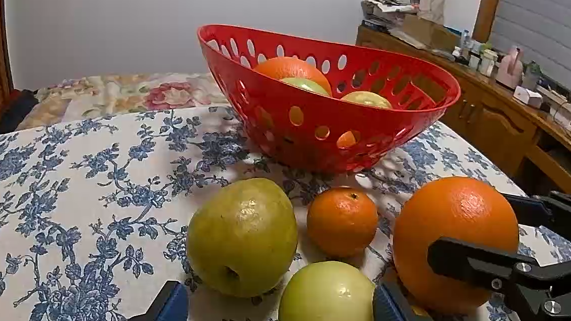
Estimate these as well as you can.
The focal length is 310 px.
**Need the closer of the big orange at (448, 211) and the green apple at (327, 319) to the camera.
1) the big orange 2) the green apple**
2

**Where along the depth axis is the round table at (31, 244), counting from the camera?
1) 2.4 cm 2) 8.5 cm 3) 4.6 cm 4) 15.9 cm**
4

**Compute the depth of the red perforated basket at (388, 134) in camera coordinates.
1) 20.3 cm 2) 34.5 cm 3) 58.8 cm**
1

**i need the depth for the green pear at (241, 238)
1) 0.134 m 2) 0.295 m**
1

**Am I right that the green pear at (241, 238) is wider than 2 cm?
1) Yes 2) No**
1

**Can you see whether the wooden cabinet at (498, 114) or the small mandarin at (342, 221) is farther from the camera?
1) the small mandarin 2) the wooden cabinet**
2

